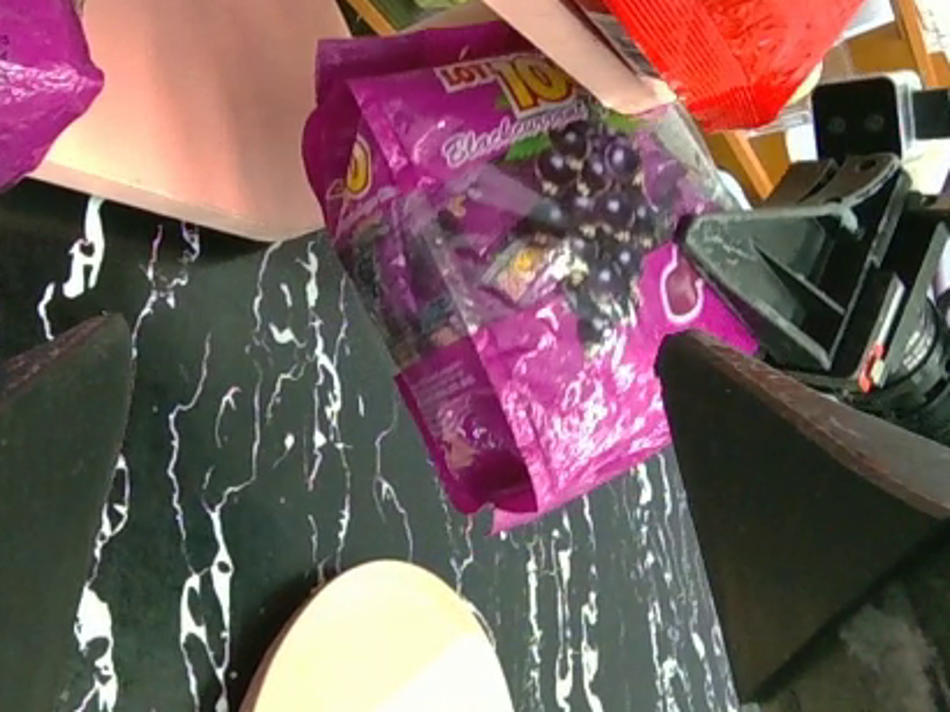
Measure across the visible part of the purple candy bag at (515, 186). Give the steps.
Actual size: about 16.5 cm
Opposite edges: (445, 30), (641, 463)
Apparent size = sqrt((641 - 445)^2 + (463 - 30)^2) = 475 px
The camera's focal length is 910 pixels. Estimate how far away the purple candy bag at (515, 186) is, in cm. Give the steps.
Distance from the camera = focal length * actual size / apparent size = 910 * 16.5 / 475 = 31.6 cm
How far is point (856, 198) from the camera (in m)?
0.36
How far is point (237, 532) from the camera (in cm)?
35.2
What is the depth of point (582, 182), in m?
0.32
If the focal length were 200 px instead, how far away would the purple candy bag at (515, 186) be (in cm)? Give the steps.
Distance from the camera = focal length * actual size / apparent size = 200 * 16.5 / 475 = 6.9 cm
